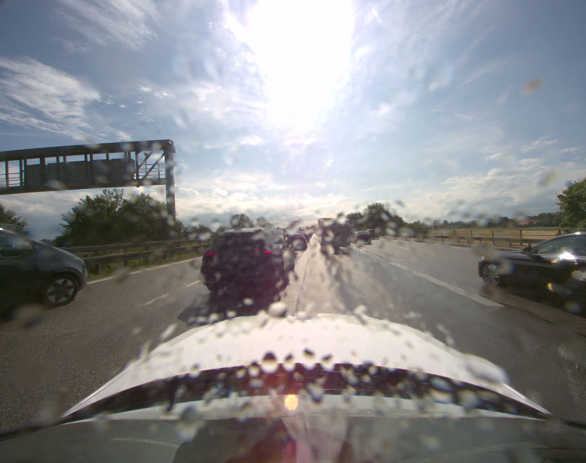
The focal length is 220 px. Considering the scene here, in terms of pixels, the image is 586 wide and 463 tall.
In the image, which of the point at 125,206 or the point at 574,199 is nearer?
the point at 574,199

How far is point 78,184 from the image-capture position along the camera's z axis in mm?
15198

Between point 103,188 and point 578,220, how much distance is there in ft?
117

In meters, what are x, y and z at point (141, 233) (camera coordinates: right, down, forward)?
(-32.65, 0.60, 45.98)

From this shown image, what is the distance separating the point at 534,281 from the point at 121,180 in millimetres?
20124

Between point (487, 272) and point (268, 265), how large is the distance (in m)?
5.56

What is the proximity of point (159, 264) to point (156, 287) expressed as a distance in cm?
597

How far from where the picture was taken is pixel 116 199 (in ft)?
129

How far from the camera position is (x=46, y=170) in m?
16.5

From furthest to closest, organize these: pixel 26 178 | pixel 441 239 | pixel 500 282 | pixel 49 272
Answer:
pixel 441 239 → pixel 26 178 → pixel 500 282 → pixel 49 272

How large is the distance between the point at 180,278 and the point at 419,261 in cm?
985

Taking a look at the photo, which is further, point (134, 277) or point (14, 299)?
point (134, 277)

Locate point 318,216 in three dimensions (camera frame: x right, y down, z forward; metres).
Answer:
(4.25, -2.80, 43.92)

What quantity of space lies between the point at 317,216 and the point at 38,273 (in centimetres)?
4045

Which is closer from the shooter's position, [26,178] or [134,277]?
[134,277]

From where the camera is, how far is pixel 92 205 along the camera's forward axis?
113 ft

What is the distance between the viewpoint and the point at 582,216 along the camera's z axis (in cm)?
1640

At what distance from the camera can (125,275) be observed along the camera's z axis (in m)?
8.48

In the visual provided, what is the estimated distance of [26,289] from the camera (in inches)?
168

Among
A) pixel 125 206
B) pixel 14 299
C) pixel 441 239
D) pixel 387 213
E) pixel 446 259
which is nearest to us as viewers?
pixel 14 299

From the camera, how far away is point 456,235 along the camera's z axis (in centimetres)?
2207

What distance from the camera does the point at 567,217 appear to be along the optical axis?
17.2 metres

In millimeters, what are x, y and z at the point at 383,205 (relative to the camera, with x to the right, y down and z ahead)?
(23975, -6772, 60497)
